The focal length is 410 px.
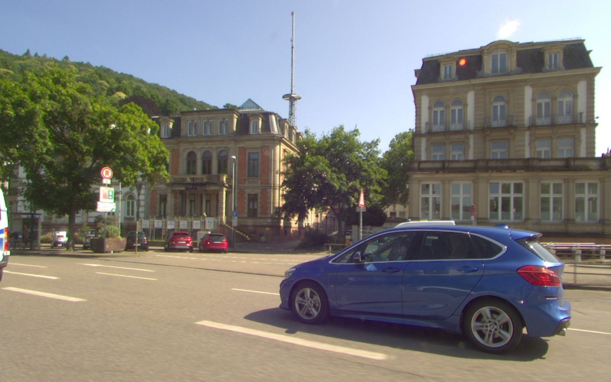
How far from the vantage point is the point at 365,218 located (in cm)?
6521

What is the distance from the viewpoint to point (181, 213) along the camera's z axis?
1712 inches

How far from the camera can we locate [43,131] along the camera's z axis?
21.5 meters

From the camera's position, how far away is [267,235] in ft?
136

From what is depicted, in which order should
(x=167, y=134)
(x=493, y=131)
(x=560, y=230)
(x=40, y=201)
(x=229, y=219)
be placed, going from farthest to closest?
(x=167, y=134)
(x=229, y=219)
(x=493, y=131)
(x=560, y=230)
(x=40, y=201)

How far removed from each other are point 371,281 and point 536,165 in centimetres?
3008

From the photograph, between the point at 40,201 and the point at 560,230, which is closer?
the point at 40,201

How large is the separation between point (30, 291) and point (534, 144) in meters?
38.7

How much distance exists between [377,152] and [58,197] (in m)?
23.4

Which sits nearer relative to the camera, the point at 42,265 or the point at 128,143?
the point at 42,265

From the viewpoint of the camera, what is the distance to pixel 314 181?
3276 cm

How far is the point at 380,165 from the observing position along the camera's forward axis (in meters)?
36.6

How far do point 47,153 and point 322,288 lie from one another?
23.4m

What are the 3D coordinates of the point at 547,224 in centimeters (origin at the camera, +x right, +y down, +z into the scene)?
(1821, 241, 3036)

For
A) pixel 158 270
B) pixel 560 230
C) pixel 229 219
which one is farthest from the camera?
pixel 229 219

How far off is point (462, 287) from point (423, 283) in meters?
0.49

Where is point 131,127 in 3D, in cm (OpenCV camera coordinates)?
(-957, -331, 2273)

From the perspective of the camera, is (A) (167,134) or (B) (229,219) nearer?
(B) (229,219)

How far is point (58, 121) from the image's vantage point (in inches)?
957

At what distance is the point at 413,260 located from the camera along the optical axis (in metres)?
5.75

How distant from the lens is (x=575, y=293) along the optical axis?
459cm

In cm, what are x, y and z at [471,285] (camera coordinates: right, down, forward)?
(208, 114, 502)

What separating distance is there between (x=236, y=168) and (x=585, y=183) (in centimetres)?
3093
